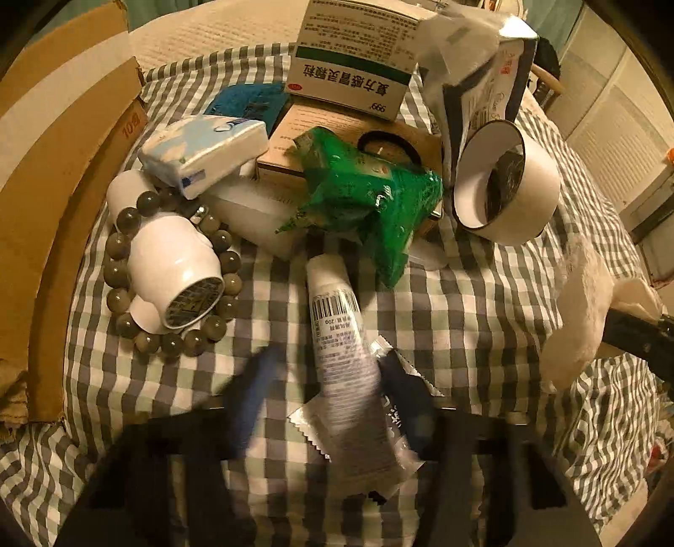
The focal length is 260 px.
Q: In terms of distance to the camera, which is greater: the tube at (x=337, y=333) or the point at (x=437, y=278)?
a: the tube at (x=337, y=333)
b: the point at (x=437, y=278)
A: b: the point at (x=437, y=278)
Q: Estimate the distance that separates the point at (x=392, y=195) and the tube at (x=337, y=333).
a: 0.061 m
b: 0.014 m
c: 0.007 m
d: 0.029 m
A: a: 0.061 m
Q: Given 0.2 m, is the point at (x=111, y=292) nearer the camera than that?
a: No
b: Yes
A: b: Yes
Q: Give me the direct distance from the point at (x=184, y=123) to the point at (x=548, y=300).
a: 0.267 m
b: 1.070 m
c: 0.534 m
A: a: 0.267 m
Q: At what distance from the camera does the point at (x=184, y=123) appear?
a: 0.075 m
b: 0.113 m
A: b: 0.113 m
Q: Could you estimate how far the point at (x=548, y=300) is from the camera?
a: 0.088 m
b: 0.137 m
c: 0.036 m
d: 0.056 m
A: b: 0.137 m
